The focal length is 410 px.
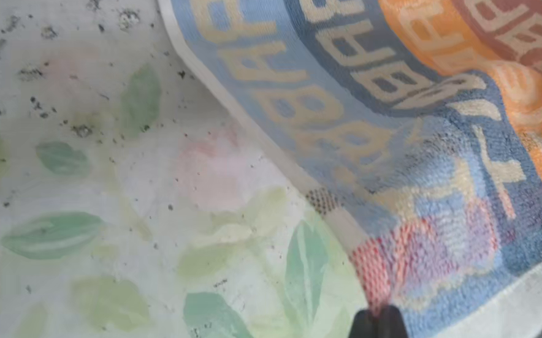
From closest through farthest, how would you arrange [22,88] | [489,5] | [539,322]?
1. [539,322]
2. [22,88]
3. [489,5]

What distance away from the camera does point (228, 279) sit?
24.8 cm

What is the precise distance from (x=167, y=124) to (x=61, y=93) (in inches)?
1.85

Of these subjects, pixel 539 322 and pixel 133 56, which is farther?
pixel 133 56

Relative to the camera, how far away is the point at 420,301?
100 mm

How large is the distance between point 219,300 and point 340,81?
12.8 centimetres

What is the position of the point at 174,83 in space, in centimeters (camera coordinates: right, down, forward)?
(-4.8, -4.4, 23.7)

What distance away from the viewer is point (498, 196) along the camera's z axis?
0.12 metres

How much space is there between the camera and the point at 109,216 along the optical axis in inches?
9.21

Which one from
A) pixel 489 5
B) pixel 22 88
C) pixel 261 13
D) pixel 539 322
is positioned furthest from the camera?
pixel 489 5

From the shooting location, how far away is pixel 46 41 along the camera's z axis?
224 mm

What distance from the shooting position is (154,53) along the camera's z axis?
0.767 ft

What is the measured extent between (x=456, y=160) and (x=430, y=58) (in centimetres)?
14.9

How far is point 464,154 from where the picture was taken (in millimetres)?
123

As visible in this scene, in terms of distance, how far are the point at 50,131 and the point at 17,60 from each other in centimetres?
3.4

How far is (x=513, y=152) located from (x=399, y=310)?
0.08 meters

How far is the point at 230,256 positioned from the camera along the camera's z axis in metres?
0.25

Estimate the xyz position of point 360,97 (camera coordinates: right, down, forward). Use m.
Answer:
(0.048, -0.036, 0.217)

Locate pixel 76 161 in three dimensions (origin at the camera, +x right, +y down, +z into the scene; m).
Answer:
(-0.087, -0.006, 0.230)

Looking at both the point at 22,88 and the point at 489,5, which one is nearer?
the point at 22,88

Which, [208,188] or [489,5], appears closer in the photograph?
[208,188]

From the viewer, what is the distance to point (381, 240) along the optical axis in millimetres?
96

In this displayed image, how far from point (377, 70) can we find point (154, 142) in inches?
5.00
